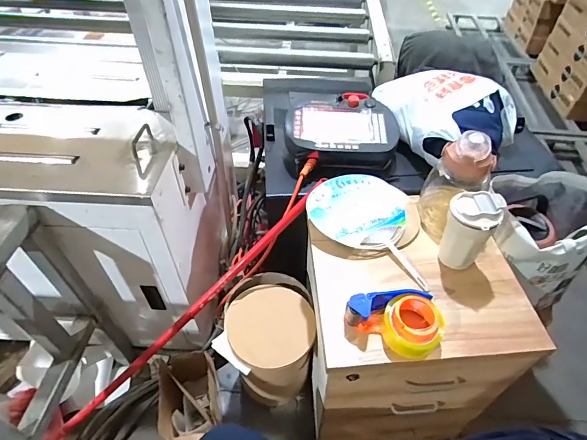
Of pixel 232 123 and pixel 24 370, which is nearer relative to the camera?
pixel 24 370

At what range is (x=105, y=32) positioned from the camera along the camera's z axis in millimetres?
2122

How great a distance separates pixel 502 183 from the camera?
0.868m

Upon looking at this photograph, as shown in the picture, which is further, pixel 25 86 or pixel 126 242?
pixel 25 86

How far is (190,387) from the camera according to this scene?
106.4 centimetres

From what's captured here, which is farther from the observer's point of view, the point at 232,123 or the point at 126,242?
the point at 232,123

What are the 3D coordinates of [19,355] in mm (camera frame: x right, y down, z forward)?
(-790, 392, 1122)

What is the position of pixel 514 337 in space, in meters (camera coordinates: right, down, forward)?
(0.394, 0.209, 0.657)

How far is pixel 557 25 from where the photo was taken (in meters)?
2.106

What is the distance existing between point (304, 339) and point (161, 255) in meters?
0.363

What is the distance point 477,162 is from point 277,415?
0.881 m

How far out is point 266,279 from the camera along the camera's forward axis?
3.174ft

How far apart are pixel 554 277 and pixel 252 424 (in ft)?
2.885

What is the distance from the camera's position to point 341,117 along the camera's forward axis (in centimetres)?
97.2

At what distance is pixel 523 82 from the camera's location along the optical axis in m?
2.411

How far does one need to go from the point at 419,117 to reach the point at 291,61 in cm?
48.3

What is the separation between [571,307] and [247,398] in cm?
121.5

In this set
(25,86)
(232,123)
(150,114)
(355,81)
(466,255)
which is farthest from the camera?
(232,123)

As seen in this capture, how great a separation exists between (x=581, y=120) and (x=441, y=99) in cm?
164.6

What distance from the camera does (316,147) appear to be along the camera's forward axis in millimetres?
893

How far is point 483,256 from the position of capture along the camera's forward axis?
777 mm

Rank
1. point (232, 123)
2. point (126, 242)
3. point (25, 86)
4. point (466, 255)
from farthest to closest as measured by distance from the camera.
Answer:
point (232, 123) → point (25, 86) → point (126, 242) → point (466, 255)

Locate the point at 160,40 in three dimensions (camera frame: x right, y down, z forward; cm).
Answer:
(-22.9, -31.0, 66.2)
